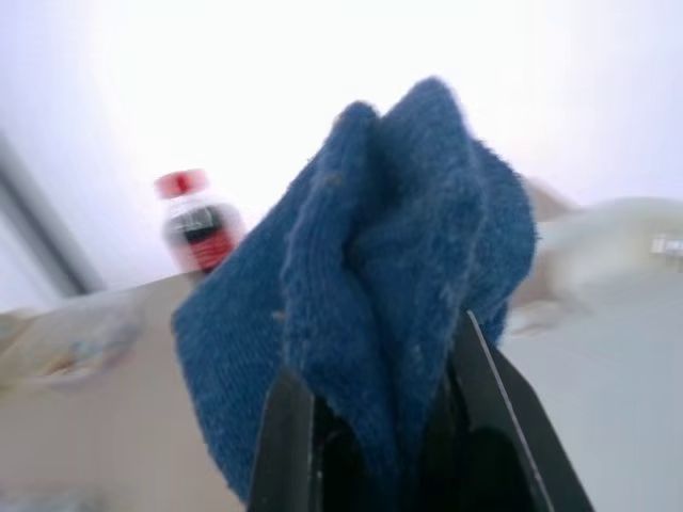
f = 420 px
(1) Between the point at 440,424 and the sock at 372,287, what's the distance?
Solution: 23 mm
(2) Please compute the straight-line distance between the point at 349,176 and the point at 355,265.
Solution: 16 mm
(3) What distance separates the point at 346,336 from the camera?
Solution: 61 mm
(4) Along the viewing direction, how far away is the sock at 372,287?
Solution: 69 mm
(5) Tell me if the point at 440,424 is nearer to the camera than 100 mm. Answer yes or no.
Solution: Yes
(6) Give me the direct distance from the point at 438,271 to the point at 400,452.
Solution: 27 mm
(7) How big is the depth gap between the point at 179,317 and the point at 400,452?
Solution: 42 mm
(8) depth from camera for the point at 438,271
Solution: 63 mm
